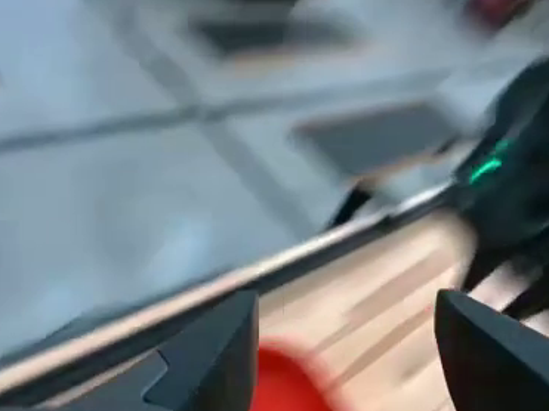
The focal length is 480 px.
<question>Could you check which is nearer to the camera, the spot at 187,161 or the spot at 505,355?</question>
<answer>The closer one is the spot at 505,355.</answer>
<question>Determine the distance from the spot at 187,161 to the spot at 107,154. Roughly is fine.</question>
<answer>About 0.3 meters apart.</answer>
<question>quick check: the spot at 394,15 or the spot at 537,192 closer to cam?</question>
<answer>The spot at 537,192 is the nearer one.</answer>
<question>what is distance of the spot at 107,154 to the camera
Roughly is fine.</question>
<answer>2.0 meters, roughly.</answer>
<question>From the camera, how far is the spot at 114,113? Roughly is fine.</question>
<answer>Looks like 2.3 meters.</answer>
